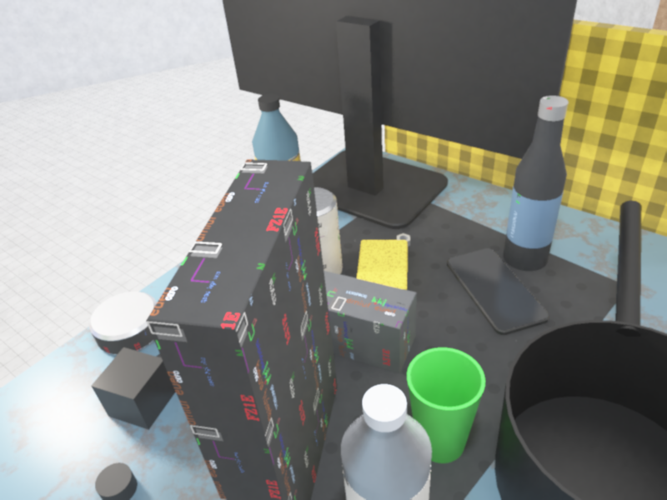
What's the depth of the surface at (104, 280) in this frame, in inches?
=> 83.3 inches
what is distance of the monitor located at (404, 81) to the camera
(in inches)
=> 30.6 inches
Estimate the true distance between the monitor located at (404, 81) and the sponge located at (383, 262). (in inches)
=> 10.2 inches
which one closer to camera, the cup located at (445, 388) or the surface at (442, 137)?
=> the cup located at (445, 388)
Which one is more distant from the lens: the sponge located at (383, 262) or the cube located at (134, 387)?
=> the sponge
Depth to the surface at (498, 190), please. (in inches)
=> 35.6 inches
